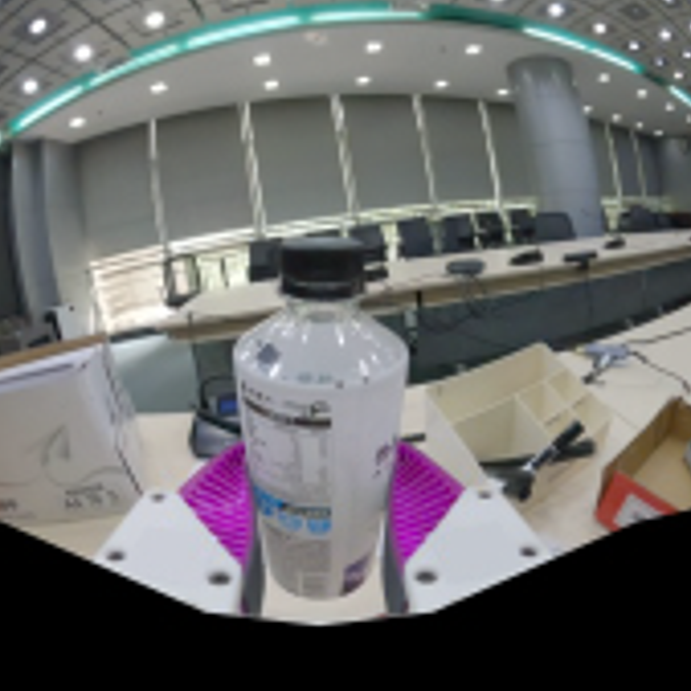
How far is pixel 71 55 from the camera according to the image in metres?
1.452

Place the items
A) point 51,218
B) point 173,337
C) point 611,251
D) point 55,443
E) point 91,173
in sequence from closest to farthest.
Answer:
point 55,443
point 173,337
point 611,251
point 51,218
point 91,173

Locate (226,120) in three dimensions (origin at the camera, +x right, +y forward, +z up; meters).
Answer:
(-1.643, 4.084, 3.119)

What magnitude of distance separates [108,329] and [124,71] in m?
3.700

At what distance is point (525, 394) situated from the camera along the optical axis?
0.423 meters

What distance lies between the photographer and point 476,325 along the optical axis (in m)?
2.124

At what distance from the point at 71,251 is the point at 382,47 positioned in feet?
15.664

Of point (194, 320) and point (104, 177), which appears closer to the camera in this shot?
point (194, 320)

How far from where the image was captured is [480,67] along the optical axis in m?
3.362

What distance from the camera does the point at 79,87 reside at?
2.092 metres

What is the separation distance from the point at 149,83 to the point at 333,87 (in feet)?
8.312

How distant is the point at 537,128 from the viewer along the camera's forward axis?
3.296 m

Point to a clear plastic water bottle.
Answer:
[316, 419]

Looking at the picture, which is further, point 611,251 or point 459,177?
point 459,177

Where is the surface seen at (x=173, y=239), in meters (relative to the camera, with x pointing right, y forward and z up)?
(-2.403, 4.434, 1.444)

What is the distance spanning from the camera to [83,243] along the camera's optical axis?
4016mm

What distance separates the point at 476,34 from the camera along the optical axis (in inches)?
96.08

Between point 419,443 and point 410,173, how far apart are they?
205.59 inches
